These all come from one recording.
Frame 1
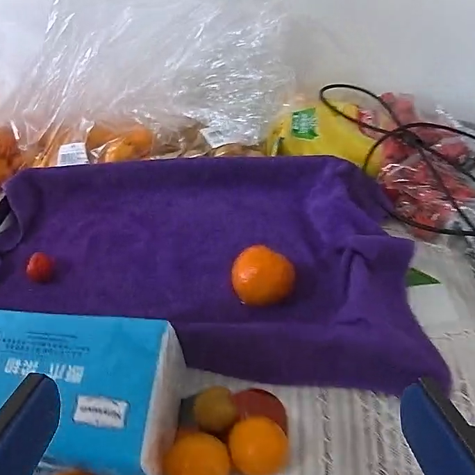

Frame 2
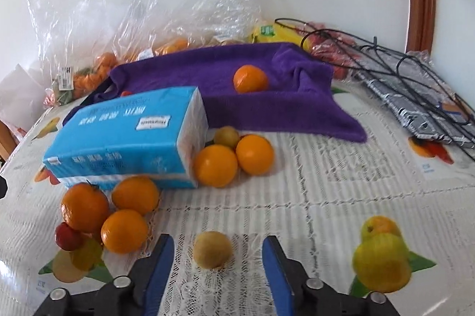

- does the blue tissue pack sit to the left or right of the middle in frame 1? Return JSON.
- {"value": "left"}
